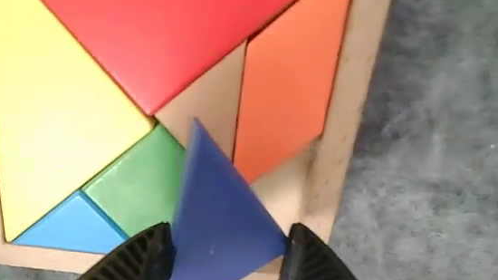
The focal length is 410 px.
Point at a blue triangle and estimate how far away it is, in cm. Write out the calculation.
Position in the image: (227, 236)
Edge pixels: (173, 222), (285, 245)
Size in pixels = sqrt((285 - 173)^2 + (245 - 222)^2) = 114 px
True size ≈ 3.3 cm
Depth = focal length * true size / size in pixels = 410 * 3.3 / 114 = 11.9 cm
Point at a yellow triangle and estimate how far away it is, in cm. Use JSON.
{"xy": [62, 120], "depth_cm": 12.4}
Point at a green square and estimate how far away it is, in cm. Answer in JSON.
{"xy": [137, 188], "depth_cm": 13.2}
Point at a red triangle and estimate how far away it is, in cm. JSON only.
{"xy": [155, 17], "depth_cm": 11.0}
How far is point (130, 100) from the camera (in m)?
0.121
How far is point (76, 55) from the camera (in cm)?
11.6
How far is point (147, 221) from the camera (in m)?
0.137
